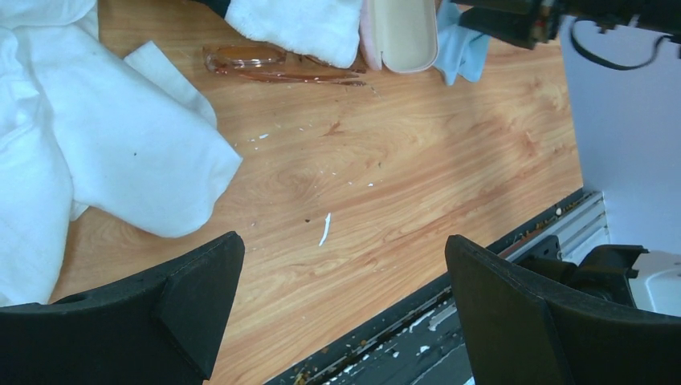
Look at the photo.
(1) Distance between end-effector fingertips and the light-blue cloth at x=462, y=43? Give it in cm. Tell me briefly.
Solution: The light-blue cloth at x=462, y=43 is located 38.1 cm from the end effector's fingertips.
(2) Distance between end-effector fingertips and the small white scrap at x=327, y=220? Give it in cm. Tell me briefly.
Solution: The small white scrap at x=327, y=220 is located 19.7 cm from the end effector's fingertips.
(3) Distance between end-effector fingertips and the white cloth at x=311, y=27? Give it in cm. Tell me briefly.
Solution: The white cloth at x=311, y=27 is located 16.4 cm from the end effector's fingertips.
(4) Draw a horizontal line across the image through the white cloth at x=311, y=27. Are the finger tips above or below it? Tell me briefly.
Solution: In the image, the finger tips are below the white cloth at x=311, y=27.
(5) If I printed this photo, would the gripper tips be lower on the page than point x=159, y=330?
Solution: No.
